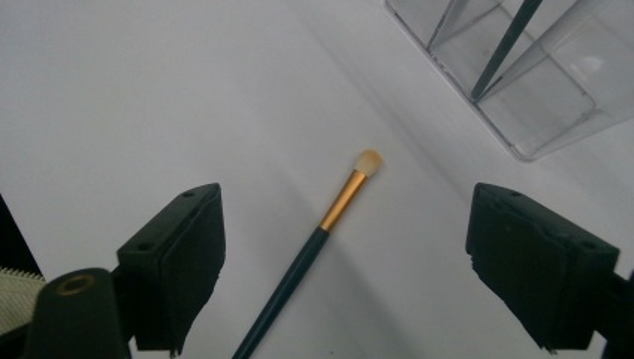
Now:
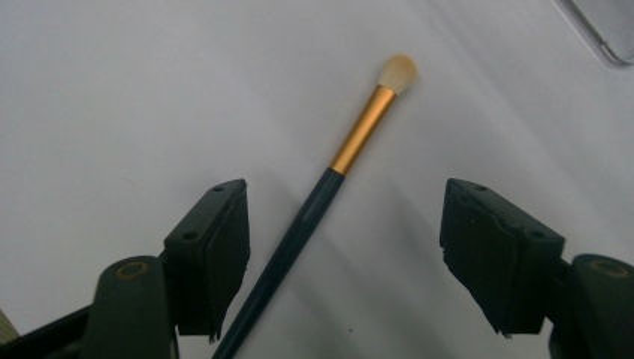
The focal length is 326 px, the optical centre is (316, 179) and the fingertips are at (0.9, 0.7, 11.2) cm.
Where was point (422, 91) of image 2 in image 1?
[386, 174]
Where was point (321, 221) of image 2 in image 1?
[311, 267]
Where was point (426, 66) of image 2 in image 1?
[389, 157]
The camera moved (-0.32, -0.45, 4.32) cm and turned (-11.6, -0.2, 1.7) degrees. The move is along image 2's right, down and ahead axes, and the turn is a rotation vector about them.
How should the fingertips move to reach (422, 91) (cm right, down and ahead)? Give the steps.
In image 1: (386, 174)
Lens distortion: small
With the camera's turn undone = (386, 174) rotated by (11.6, 0.2, -1.7) degrees = (388, 105)
Parallax in x = 388 - 422 = -34 px
Pixels from centre = 388 - 316 = 72 px
Depth = (focal length * move right - pixels from centre * move ahead) / parallax = (326 * (-0.32) - 72 * 4.32) / (-34) = (-104.32 - 311.04) / (-34) = -415.36 / (-34) = 12.2 cm
Right of the camera = (x - centre x) * depth / focal length = (422 - 316) * 12.2 / 326 = 4.0 cm
Down from the camera = (y - centre y) * depth / focal length = (91 - 179) * 12.2 / 326 = -3.3 cm
From the fingertips = (right, down, depth) - fingertips = (4.0, -3.3, 12.2) - (0.9, 0.7, 11.2) = (3.1, -4.0, 1.0) cm
Would closing now pinch that exact spot? no
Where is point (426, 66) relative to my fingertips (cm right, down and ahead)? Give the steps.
In image 1: (389, 157)
Lens distortion: small
With the camera's turn undone = (389, 157) rotated by (11.6, 0.2, -1.7) degrees = (391, 86)
Parallax in x = 391 - 426 = -35 px
Pixels from centre = 391 - 316 = 75 px
Depth = (focal length * move right - pixels from centre * move ahead) / parallax = (326 * (-0.32) - 75 * 4.32) / (-35) = (-104.32 - 324) / (-35) = -428.32 / (-35) = 12.2 cm
Right of the camera = (x - centre x) * depth / focal length = (426 - 316) * 12.2 / 326 = 4.1 cm
Down from the camera = (y - centre y) * depth / focal length = (66 - 179) * 12.2 / 326 = -4.2 cm
From the fingertips = (right, down, depth) - fingertips = (4.1, -4.2, 12.2) - (0.9, 0.7, 11.2) = (3.2, -4.9, 1.0) cm
Would closing now pinch that exact spot? no
